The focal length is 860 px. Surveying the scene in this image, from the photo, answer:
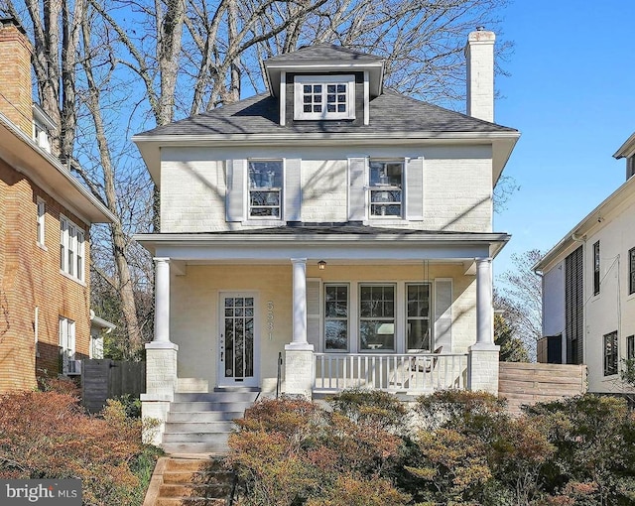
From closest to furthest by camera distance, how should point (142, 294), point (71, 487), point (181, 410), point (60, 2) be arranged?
point (71, 487) → point (181, 410) → point (60, 2) → point (142, 294)

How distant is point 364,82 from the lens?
18344 mm

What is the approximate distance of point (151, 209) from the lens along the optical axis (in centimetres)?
2736

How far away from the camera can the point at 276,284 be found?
18062 mm

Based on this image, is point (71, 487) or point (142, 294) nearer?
point (71, 487)

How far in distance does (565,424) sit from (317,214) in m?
7.69

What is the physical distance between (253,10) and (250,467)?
20186 millimetres

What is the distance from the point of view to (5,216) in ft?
55.2

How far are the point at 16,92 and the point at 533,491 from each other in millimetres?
13367

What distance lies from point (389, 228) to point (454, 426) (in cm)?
605

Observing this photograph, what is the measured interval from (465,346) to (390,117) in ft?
16.8

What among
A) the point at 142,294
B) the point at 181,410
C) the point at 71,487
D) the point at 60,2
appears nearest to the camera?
the point at 71,487

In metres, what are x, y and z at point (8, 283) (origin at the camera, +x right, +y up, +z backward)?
(-6.05, -0.59, -16.80)

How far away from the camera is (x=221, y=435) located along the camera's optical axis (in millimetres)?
14945

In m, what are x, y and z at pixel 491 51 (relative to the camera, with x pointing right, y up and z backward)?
(3.97, 4.60, -19.55)

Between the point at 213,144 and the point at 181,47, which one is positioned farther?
the point at 181,47

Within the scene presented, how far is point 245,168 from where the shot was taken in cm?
1789

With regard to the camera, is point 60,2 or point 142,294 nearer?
point 60,2

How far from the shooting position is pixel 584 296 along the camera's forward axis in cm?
2383

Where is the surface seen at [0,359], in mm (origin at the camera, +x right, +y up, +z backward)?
(-6098, -2052, -16500)

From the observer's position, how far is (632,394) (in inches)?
628

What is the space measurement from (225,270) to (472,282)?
17.0ft

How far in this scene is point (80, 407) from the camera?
46.6ft
